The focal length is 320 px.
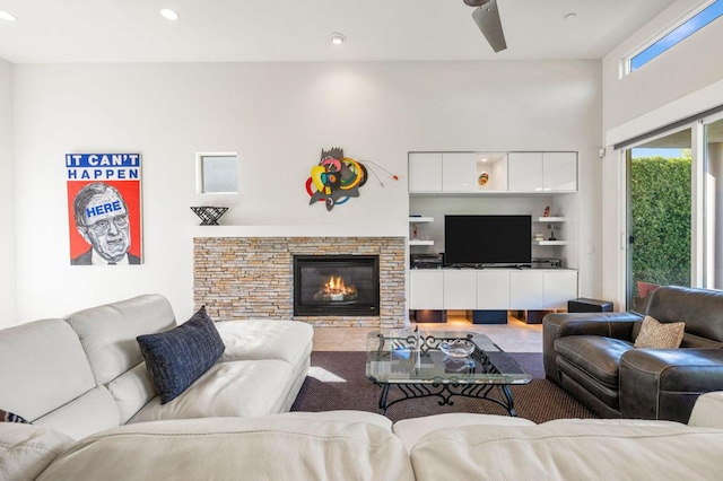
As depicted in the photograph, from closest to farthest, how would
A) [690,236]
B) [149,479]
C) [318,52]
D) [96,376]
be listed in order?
[149,479], [96,376], [690,236], [318,52]

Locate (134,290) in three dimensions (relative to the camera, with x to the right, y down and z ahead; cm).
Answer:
(-307, 68, 430)

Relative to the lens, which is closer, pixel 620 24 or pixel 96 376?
pixel 96 376

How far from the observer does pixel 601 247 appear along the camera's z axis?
4.23m

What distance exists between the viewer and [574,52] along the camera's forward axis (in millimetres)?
4047

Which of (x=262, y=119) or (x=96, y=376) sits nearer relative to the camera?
(x=96, y=376)

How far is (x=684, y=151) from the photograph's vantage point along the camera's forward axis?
3.22m

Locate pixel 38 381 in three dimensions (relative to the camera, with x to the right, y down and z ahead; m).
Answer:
(-1.18, 0.51, 1.16)

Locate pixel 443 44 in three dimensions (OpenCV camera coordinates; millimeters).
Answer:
(991, -2371, 3844)

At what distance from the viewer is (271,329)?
2.47 metres

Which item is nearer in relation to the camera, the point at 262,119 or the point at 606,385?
the point at 606,385

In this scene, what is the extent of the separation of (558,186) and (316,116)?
132 inches

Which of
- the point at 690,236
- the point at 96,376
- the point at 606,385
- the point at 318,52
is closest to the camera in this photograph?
the point at 96,376

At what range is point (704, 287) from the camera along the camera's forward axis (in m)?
3.04

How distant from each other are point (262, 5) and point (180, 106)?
1.85m

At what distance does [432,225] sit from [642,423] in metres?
3.91

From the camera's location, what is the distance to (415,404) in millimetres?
2254

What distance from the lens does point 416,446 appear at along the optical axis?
0.55 meters

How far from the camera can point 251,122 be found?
4234mm

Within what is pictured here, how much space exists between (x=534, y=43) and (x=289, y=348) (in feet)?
14.4

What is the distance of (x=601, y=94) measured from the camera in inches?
166

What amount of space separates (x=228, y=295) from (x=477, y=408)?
330 cm

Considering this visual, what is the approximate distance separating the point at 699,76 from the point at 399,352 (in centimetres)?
377
